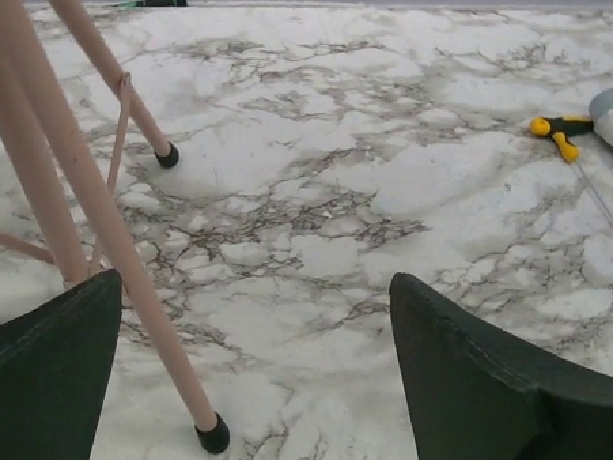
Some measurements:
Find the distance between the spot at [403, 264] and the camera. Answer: About 17.9 inches.
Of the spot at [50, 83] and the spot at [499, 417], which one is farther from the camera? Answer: The spot at [50, 83] is the farther one.
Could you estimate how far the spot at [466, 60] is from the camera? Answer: It's about 24.7 inches away.
